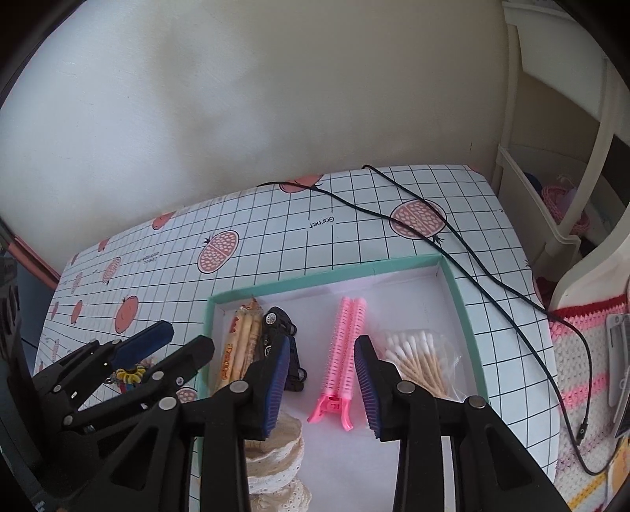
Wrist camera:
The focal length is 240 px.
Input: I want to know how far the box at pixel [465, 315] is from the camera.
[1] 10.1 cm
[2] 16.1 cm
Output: [2] 16.1 cm
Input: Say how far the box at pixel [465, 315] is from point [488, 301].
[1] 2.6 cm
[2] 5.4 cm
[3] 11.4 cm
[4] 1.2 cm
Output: [2] 5.4 cm
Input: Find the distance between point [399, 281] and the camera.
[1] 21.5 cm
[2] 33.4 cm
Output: [1] 21.5 cm
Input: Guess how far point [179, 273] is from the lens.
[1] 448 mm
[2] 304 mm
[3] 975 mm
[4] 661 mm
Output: [2] 304 mm
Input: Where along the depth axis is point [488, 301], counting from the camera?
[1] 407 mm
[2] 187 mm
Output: [2] 187 mm
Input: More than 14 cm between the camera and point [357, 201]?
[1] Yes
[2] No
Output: [1] Yes
